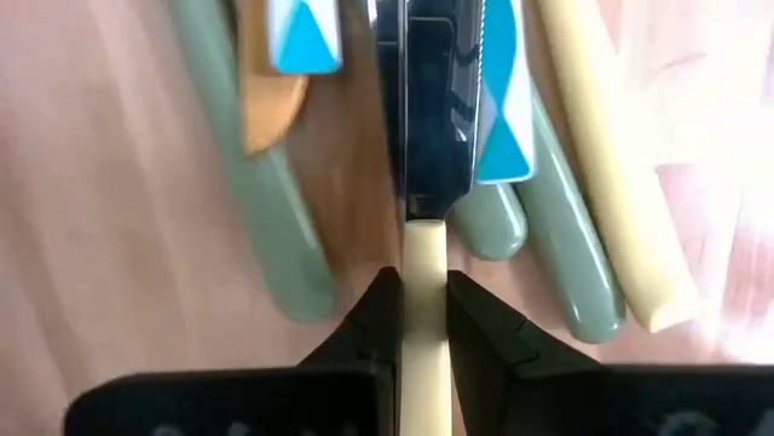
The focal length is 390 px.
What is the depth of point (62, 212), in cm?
10.7
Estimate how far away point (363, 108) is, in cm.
10.3
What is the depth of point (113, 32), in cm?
9.5
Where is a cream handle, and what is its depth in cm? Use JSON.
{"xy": [637, 231], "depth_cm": 11.4}
